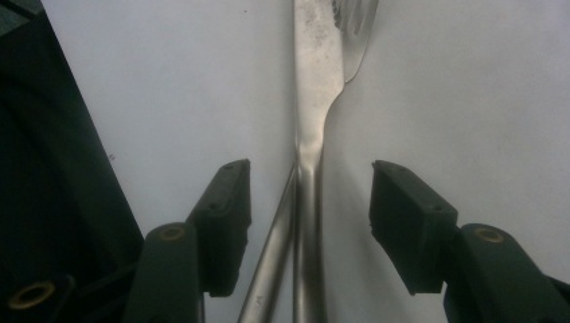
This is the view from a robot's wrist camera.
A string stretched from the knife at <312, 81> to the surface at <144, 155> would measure 3 inches.
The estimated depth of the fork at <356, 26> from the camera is 5 inches.
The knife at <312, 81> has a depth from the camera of 5 inches.
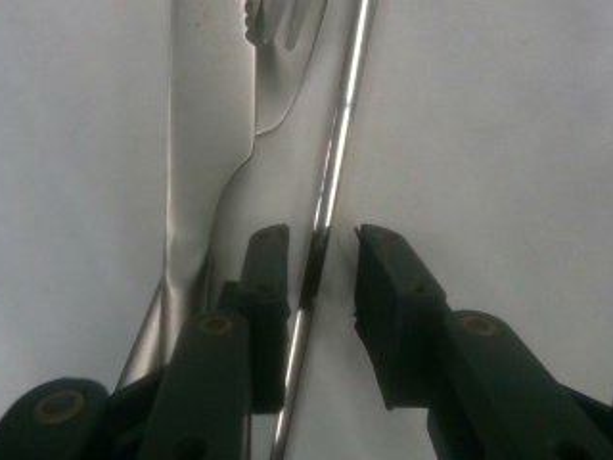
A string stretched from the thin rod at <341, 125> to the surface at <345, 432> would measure 3 inches.
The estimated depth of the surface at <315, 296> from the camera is 5 inches.
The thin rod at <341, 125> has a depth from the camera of 4 inches.
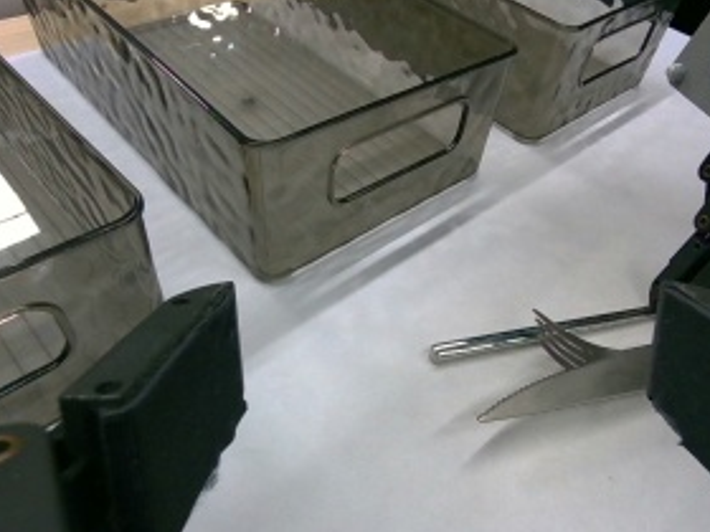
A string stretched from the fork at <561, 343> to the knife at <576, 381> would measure 1 inch.
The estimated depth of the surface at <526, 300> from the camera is 10 inches.
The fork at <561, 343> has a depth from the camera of 9 inches.
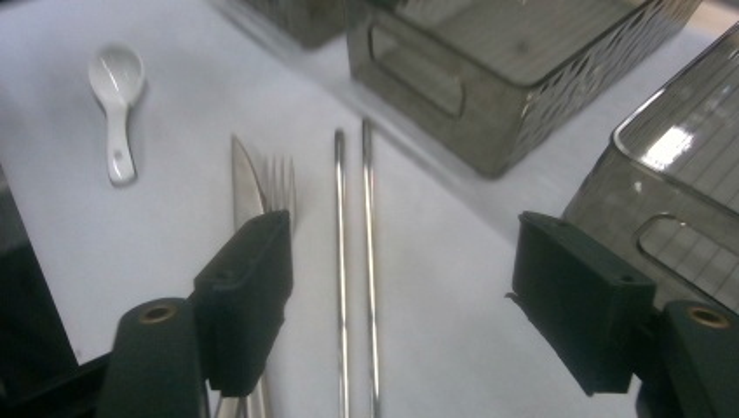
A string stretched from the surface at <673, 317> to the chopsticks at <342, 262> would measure 7 inches.
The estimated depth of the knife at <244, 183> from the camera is 9 inches.
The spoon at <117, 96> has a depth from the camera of 12 inches.
